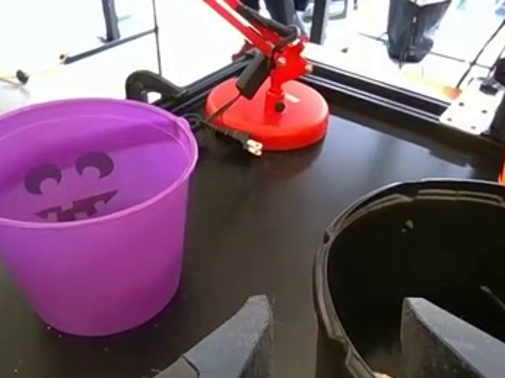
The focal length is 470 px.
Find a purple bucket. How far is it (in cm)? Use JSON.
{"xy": [66, 175], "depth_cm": 36.4}
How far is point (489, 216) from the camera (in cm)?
27.0
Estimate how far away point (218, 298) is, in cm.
36.5
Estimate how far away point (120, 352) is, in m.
0.322
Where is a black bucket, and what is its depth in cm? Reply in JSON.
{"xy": [472, 245], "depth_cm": 28.2}
